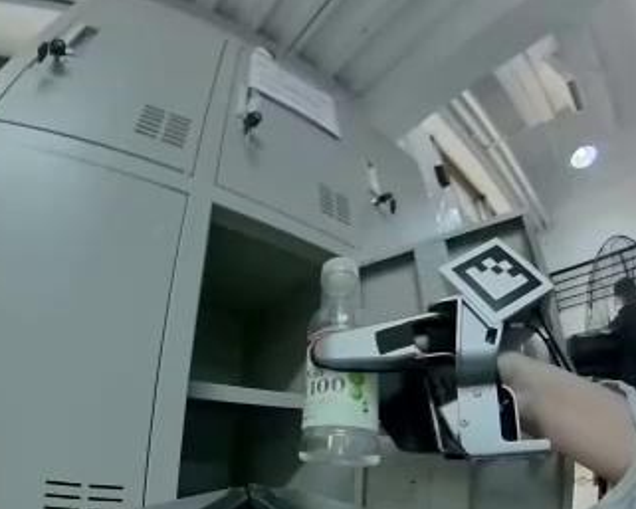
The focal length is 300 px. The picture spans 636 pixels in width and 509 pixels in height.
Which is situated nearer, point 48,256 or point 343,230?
point 48,256

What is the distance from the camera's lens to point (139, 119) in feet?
1.129

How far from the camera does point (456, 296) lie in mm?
221

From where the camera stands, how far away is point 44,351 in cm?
16.9

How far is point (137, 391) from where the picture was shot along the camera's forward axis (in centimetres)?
20.7

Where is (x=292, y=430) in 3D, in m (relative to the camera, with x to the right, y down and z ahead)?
(-0.034, 0.313, 0.476)

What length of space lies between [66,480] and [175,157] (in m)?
0.370

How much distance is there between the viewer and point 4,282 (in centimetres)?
16.8

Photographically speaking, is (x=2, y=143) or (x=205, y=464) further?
(x=205, y=464)

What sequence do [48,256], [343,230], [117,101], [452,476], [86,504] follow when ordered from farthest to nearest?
[343,230], [117,101], [452,476], [48,256], [86,504]

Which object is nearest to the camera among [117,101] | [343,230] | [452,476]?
[452,476]

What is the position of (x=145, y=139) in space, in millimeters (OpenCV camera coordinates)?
(-200, -154, 335)

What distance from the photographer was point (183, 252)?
30.0 centimetres

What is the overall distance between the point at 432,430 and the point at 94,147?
443mm

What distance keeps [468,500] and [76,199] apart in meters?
0.524

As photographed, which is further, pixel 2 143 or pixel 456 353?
pixel 2 143

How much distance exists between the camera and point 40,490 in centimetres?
11.4

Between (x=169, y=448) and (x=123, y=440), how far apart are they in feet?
0.140

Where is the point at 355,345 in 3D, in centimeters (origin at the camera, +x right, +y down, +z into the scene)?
(3.0, 6.7, 22.2)

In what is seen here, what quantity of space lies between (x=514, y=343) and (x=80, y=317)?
0.351 metres

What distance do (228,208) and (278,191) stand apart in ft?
0.325

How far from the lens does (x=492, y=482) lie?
0.257 metres

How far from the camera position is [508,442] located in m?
0.163
